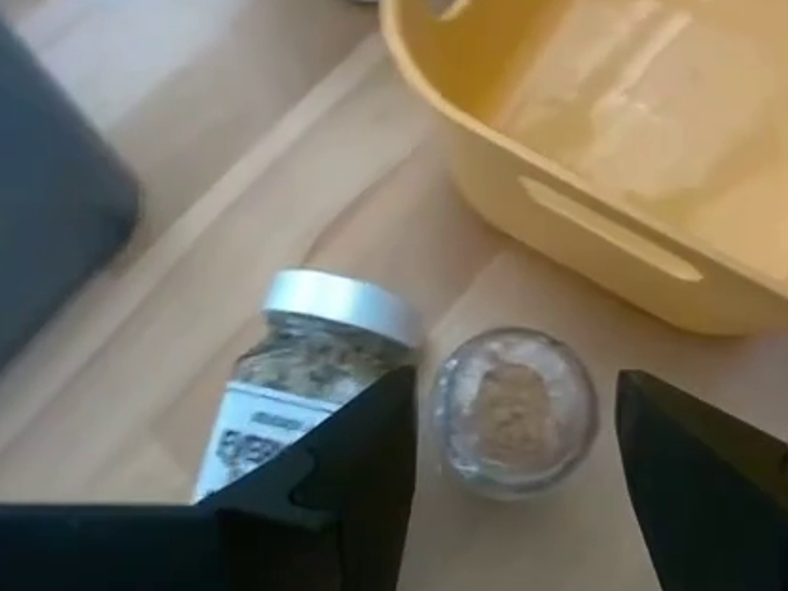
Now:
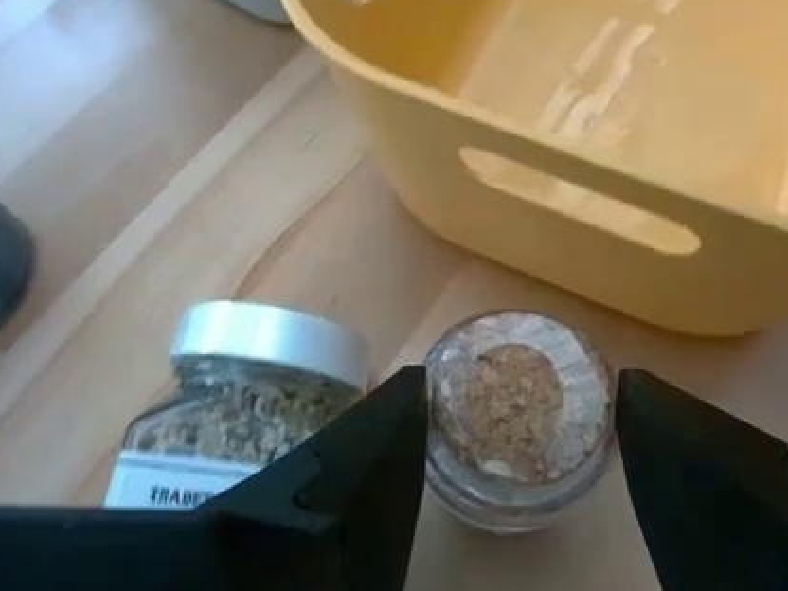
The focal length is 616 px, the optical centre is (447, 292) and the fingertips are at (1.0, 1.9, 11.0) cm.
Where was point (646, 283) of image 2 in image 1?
[657, 290]
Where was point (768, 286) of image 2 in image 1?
[752, 315]
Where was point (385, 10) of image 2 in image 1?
[464, 25]
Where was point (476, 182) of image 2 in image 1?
[528, 198]
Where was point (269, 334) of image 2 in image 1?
[343, 302]
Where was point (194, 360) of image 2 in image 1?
[283, 316]
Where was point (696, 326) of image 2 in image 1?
[694, 325]
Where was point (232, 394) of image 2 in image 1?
[313, 345]
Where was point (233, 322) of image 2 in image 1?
[315, 290]
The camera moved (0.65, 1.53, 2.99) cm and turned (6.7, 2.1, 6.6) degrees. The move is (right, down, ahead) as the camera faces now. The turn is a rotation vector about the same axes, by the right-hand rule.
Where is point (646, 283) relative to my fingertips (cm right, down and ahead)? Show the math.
In image 1: (657, 290)
Lens distortion: small
With the camera's turn undone = (657, 290) rotated by (-6.7, -2.1, -6.6) degrees = (635, 339)
Disparity in y = 339 - 283 = 56 px
Pixels from centre = 339 - 292 = 47 px
Depth = (focal length · move down - pixels from centre · move ahead) / disparity = (616 · 1.53 - 47 · 2.99) / 56 = (942.48 - 140.53) / 56 = 801.95 / 56 = 14.3 cm
Right of the camera = (x - centre x) · depth / focal length = (646 - 447) · 14.3 / 616 = 4.6 cm
Down from the camera = (y - centre y) · depth / focal length = (283 - 292) · 14.3 / 616 = -0.2 cm
Offset = (right, down, depth) - fingertips = (4.6, -0.2, 14.3) - (1.0, 1.9, 11.0) = (3.6, -2.1, 3.3) cm
Between the fingers? no
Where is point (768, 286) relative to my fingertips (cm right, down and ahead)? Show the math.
In image 1: (752, 315)
Lens distortion: small
With the camera's turn undone = (752, 315) rotated by (-6.7, -2.1, -6.6) degrees = (731, 353)
Disparity in y = 353 - 286 = 67 px
Pixels from centre = 353 - 292 = 61 px
Depth = (focal length · move down - pixels from centre · move ahead) / disparity = (616 · 1.53 - 61 · 2.99) / 67 = (942.48 - 182.39) / 67 = 760.09 / 67 = 11.3 cm
Right of the camera = (x - centre x) · depth / focal length = (768 - 447) · 11.3 / 616 = 5.9 cm
Down from the camera = (y - centre y) · depth / focal length = (286 - 292) · 11.3 / 616 = -0.1 cm
Offset = (right, down, depth) - fingertips = (5.9, -0.1, 11.3) - (1.0, 1.9, 11.0) = (4.9, -2.0, 0.3) cm
Between the fingers? maybe
